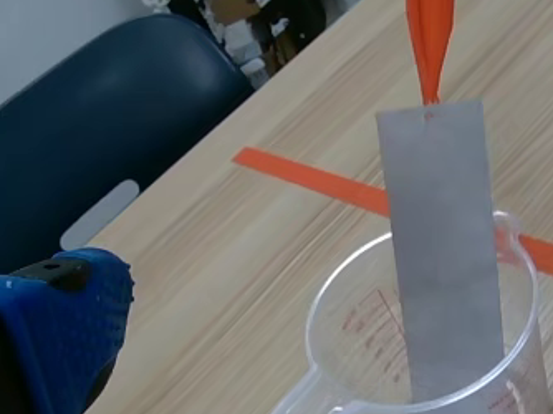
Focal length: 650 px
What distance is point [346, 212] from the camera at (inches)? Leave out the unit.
17.8

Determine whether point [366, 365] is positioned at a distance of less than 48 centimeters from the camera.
Yes

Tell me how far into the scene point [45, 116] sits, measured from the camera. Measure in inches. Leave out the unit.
27.8

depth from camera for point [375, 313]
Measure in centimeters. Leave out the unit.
29.3

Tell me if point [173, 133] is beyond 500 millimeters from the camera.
Yes

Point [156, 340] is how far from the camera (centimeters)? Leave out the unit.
44.2

